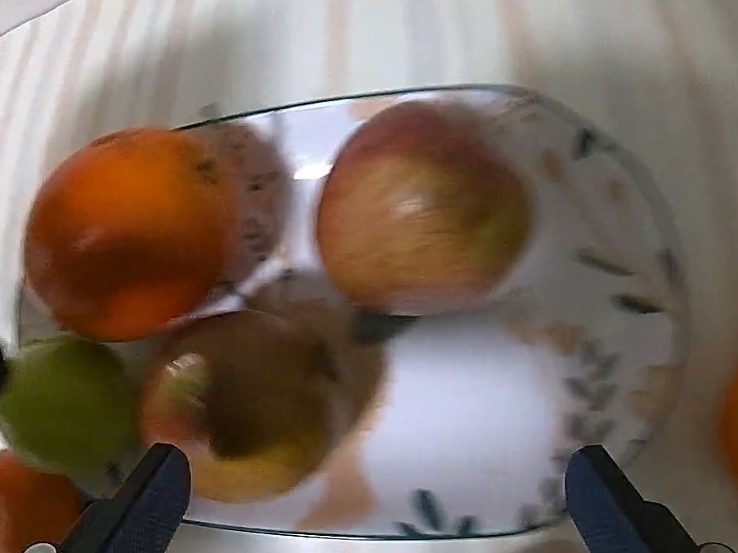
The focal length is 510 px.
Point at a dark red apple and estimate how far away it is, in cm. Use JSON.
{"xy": [422, 214], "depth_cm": 12.8}
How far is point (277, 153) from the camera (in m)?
0.20
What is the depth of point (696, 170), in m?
0.18
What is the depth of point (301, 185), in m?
0.20
